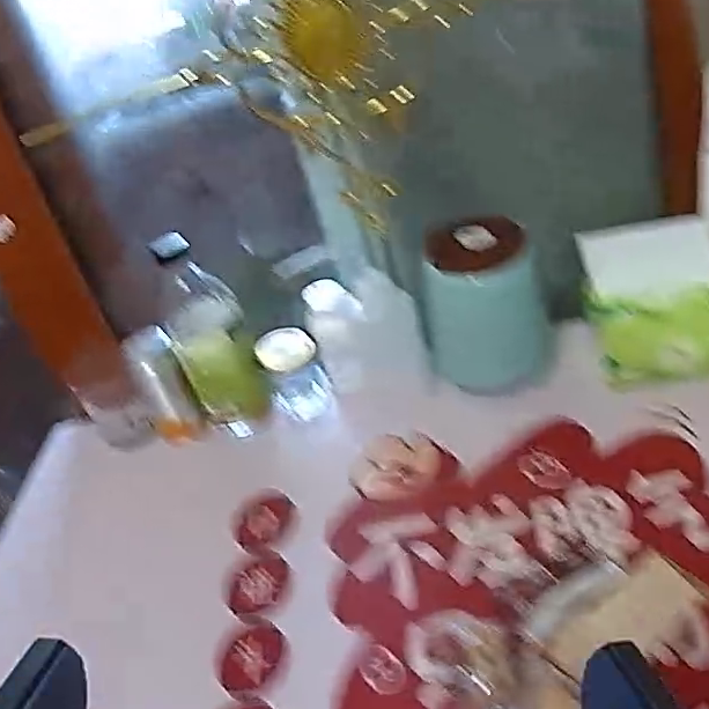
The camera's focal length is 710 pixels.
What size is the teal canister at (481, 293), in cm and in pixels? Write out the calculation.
Physical span ~ 15.7 cm
Opposite edges: (465, 220), (503, 391)
Apparent span = sqrt((503 - 465)**2 + (391 - 220)**2) = 175 px
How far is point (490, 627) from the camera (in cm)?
43.6
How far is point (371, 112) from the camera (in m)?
0.578
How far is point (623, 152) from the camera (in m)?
0.595
